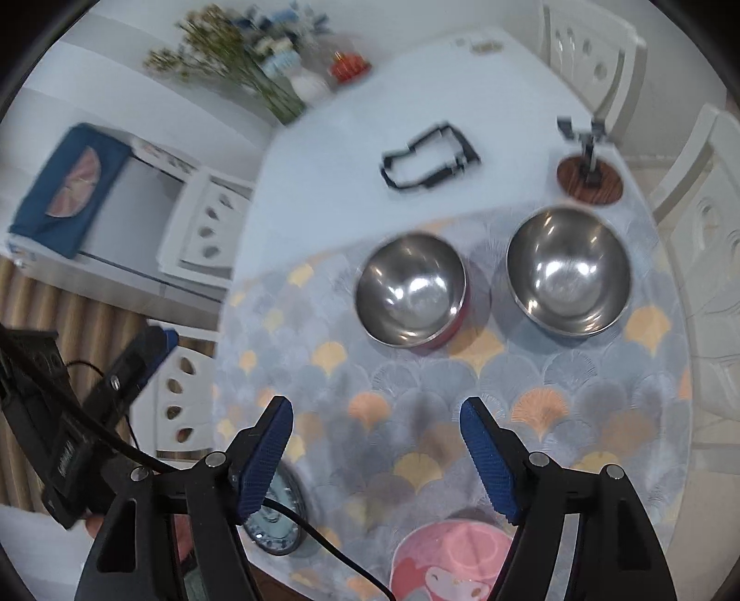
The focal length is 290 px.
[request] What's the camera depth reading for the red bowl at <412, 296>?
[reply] Looking through the camera, the red bowl at <412, 296> is about 12.7 inches away.
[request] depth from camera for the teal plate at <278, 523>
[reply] The teal plate at <278, 523> lies at roughly 13.5 inches from the camera.
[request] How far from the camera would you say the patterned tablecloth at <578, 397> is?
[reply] From the lens, the patterned tablecloth at <578, 397> is about 8.3 inches away.
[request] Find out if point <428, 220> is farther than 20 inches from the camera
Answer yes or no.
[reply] No
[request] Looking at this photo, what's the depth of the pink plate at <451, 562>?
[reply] In this image, the depth of the pink plate at <451, 562> is roughly 8.8 inches.
